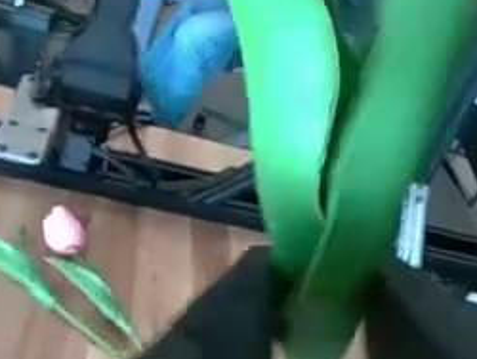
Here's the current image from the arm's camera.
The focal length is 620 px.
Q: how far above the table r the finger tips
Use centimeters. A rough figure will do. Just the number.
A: 33
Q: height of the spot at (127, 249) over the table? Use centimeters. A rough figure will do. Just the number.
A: 0
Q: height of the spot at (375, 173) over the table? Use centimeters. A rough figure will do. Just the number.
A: 36
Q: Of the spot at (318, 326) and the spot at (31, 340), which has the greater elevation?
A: spot at (318, 326)
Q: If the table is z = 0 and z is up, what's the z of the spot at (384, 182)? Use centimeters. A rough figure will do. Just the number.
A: 36
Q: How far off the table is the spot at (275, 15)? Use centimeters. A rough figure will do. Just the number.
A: 37
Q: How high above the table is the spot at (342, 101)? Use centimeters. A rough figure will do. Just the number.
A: 36
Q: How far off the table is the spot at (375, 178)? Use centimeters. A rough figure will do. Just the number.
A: 36
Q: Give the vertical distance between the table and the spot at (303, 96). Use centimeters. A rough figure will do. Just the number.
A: 36
